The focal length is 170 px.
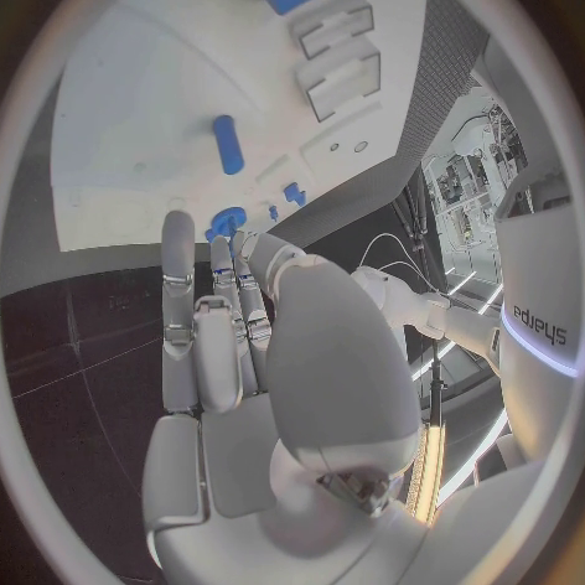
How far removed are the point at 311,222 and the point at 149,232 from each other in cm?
39.8

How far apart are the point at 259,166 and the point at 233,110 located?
3.05 inches

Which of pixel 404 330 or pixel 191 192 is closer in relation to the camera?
pixel 191 192

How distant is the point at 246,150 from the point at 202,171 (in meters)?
0.05

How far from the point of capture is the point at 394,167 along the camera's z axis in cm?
30.2

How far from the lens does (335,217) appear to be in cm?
50.7

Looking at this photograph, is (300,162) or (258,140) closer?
(258,140)

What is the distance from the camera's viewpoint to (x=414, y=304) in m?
0.40

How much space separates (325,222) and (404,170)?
27.1 cm

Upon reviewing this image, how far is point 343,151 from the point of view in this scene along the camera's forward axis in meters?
0.20

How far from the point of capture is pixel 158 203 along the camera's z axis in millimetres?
138

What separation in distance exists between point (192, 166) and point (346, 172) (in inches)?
9.85

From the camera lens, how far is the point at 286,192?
9.13 inches

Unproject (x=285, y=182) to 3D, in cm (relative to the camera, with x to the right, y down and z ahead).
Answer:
(-1.0, -13.1, 22.8)

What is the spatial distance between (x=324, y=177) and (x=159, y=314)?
686 millimetres

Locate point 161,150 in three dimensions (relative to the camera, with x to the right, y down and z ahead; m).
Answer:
(-0.107, -0.094, 0.092)

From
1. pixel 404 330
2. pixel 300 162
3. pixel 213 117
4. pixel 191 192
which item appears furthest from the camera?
pixel 404 330

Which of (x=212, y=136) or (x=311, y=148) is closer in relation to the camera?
(x=212, y=136)

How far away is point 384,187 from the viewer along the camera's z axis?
405 mm

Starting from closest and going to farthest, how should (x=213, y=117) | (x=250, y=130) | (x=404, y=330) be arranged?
1. (x=213, y=117)
2. (x=250, y=130)
3. (x=404, y=330)

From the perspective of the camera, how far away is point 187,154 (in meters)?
0.11

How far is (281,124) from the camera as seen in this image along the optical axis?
0.429 ft

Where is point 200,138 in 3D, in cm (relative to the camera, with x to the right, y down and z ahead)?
(-7.8, -10.5, 10.5)
